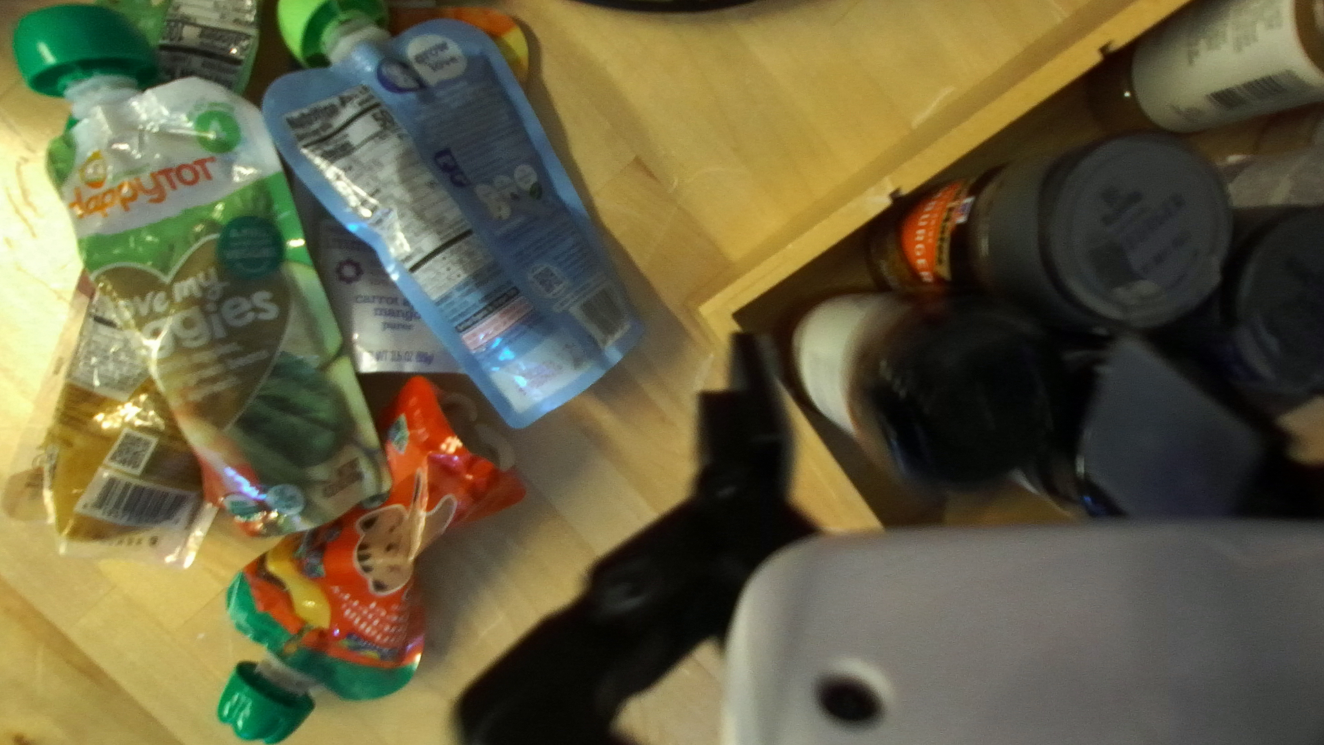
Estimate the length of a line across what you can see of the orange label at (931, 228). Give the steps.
Physical span ≈ 2.7 cm
Opposite edges: (918, 278), (943, 186)
Span in pixels = √((943 − 918)² + (278 − 186)²) = 95 px
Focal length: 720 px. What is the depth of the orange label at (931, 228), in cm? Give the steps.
Depth = focal length × physical span / span in pixels = 720 × 2.7 / 95 = 20.5 cm
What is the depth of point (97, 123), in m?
0.21
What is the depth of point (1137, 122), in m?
0.25
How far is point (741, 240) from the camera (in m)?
0.27
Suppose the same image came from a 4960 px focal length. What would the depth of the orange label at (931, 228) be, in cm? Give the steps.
Depth = focal length × physical span / span in pixels = 4960 × 2.7 / 95 = 141.0 cm
